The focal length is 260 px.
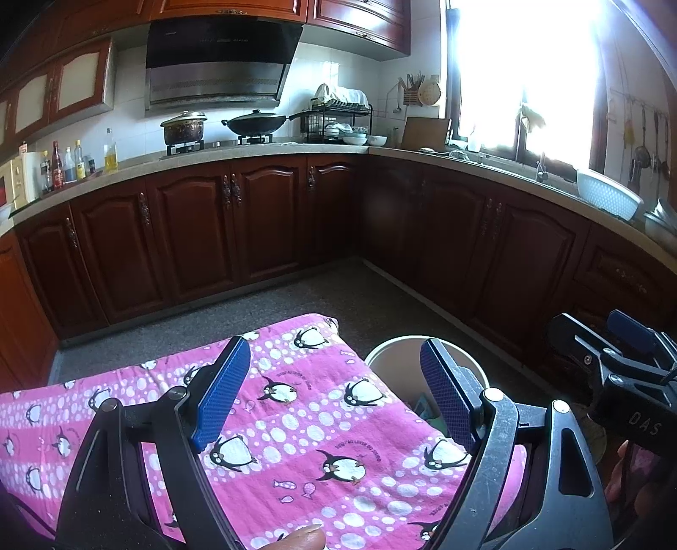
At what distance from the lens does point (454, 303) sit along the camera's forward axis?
1.199 meters

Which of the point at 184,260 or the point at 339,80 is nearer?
the point at 184,260

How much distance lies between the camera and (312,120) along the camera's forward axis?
160.0cm

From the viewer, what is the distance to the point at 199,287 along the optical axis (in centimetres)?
121.7

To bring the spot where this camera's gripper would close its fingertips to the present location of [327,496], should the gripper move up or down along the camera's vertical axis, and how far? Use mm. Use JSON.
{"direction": "down", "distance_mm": 200}

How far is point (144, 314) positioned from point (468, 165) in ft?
5.503

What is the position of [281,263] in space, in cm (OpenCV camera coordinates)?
(-30.3, -7.5, 145.0)

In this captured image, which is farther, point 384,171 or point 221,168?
point 384,171

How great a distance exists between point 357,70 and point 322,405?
2.263 m

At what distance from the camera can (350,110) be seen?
1583 mm

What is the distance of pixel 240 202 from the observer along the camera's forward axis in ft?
3.781

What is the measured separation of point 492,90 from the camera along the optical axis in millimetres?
1140

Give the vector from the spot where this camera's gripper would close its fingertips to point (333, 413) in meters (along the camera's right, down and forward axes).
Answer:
(-0.002, 0.142, 0.176)

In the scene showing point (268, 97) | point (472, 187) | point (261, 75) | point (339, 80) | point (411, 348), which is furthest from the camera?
point (339, 80)

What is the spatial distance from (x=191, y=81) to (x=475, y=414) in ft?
5.776

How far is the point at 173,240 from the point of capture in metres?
1.034

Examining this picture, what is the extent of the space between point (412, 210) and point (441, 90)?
1001 millimetres

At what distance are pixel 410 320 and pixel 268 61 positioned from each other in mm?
1723

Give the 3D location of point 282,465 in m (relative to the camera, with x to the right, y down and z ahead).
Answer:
(-0.060, 0.215, 0.237)

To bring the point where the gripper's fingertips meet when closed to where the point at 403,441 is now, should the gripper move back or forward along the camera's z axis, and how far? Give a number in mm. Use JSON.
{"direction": "forward", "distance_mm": 131}

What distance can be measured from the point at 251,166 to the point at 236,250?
0.429 m

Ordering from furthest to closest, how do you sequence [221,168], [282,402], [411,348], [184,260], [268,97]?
[268,97]
[184,260]
[221,168]
[411,348]
[282,402]

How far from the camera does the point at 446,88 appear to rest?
4.517 feet

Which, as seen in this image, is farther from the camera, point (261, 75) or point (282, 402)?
point (261, 75)

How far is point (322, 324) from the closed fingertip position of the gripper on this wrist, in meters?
0.341

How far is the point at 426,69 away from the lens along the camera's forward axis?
4.496ft

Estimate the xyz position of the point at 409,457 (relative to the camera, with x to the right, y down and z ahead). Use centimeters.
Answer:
(8.7, 20.9, 24.1)
